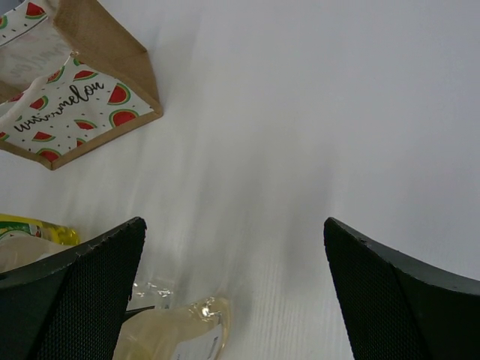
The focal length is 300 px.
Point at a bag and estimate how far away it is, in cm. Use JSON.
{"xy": [100, 95], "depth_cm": 38.8}
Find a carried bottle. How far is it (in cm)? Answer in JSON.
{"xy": [190, 331], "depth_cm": 24.2}
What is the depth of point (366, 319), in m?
0.099
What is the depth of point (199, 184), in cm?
38.8
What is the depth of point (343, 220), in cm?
31.8
